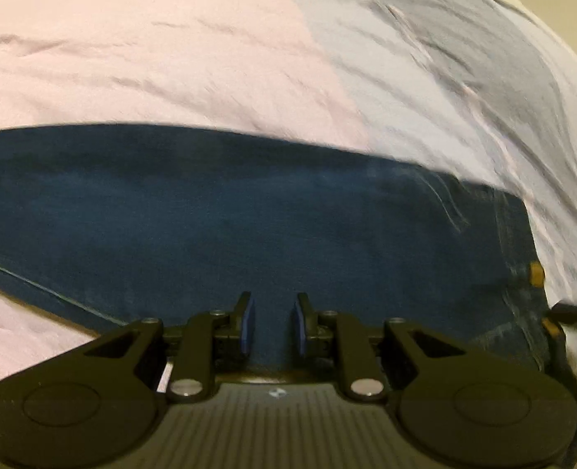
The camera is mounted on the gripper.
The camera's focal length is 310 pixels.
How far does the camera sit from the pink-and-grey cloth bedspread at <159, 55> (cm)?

27.5 centimetres

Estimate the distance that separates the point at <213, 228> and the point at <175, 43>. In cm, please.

25.2 centimetres

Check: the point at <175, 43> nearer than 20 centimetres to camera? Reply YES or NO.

NO

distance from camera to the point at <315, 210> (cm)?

21.0 centimetres

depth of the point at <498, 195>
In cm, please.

25.4 centimetres

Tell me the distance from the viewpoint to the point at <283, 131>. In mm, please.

262 millimetres

